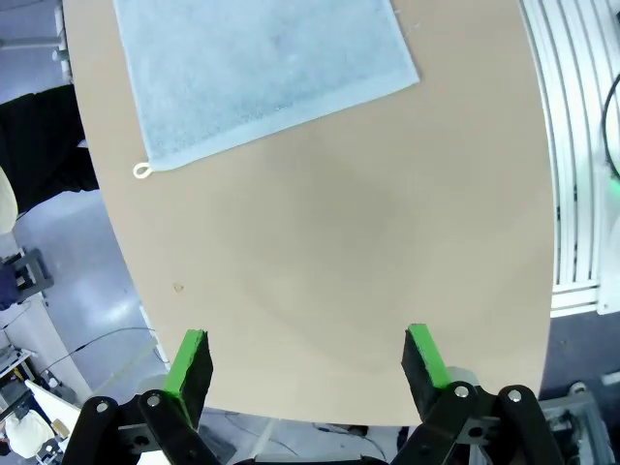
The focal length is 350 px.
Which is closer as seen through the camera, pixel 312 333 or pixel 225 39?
pixel 225 39

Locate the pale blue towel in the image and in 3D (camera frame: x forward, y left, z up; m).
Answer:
(257, 68), at (0.340, 0.054, 0.182)

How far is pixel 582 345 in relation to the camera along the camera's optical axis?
1.045 metres

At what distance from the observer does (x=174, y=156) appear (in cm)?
41.3

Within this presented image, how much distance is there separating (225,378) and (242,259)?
0.235 m

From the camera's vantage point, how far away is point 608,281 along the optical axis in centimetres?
39.4

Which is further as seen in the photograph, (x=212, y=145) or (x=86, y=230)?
(x=86, y=230)

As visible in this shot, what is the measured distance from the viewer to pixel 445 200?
0.330m

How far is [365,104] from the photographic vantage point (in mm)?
321

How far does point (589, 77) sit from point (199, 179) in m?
0.541

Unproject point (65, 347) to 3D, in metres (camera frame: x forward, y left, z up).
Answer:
(2.565, 2.220, -0.987)

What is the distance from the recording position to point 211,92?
0.365 meters

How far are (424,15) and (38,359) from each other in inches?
181.48

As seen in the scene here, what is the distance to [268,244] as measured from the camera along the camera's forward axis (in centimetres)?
41.5

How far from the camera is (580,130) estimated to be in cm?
35.5

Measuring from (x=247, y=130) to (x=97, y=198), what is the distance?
1.768m

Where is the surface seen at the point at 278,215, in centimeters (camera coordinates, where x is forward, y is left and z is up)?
(39.6, 3.3, 2.7)

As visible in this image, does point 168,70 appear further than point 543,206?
Yes
